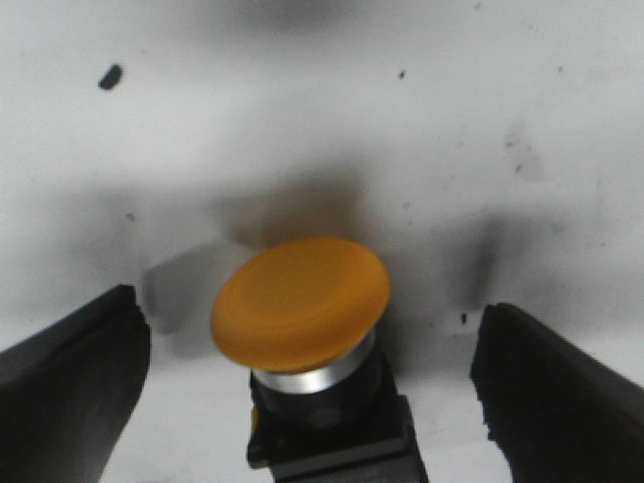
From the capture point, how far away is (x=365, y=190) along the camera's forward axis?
0.373 feet

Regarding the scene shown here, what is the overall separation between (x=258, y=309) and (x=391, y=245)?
0.126 ft

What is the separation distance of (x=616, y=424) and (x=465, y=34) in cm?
7.4

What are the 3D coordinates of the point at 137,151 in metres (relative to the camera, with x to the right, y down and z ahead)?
(-0.040, -0.015, 0.108)

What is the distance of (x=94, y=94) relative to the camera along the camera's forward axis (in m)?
0.10

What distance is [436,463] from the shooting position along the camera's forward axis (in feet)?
0.49

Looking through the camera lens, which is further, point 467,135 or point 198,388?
point 198,388

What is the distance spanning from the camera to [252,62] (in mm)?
102

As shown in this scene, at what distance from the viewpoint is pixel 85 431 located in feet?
0.27

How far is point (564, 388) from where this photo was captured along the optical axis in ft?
0.25

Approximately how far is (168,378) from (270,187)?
60 mm

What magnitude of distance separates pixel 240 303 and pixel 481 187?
60mm

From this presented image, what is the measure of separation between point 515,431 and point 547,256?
0.05 meters

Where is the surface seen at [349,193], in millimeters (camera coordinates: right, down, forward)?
(6, -6, 114)

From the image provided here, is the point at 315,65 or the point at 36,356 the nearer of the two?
the point at 36,356

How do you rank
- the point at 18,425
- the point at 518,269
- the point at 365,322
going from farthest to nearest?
the point at 518,269, the point at 365,322, the point at 18,425

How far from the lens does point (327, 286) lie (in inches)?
3.93

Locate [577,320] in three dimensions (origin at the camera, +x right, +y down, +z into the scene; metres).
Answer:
(0.067, 0.027, 0.131)

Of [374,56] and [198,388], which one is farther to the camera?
[198,388]

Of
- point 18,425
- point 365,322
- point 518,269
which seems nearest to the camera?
point 18,425

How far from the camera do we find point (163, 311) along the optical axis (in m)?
0.12

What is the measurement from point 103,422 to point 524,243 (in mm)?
99

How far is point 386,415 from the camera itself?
4.24 inches
